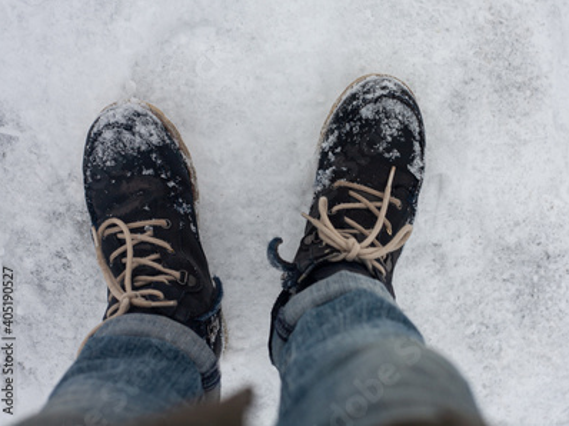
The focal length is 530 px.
[request] Estimate the distance from the camera to the blue denim jeans located at x=310, y=358.
[reply] 39.9 cm
[request] How far from the camera would you say the jean cuff located at x=173, y=339 is?
[reply] 50.5 cm
[request] Find the depth of the shoelace bow located at x=132, y=262.
[reply] 56.9 cm
[request] The boot covered in snow located at x=149, y=220 — depth?
[reply] 59.7 cm
